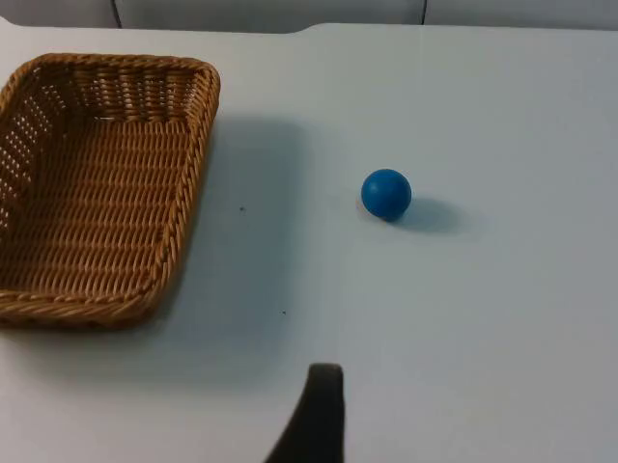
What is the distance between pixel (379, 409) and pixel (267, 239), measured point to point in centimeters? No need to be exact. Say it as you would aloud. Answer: Eighteen centimetres
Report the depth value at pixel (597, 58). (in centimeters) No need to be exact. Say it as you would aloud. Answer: Sixty-nine centimetres
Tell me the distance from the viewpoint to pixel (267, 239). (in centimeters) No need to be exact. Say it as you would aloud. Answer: Fifty-one centimetres
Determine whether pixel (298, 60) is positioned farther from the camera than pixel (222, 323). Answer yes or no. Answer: Yes
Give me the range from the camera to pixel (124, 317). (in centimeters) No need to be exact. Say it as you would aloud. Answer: Forty-three centimetres
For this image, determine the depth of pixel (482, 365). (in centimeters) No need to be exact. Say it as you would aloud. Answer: Forty-three centimetres
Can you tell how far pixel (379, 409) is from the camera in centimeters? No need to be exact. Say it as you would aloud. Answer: Forty-one centimetres
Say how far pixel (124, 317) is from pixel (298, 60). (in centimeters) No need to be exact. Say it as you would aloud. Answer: Forty centimetres
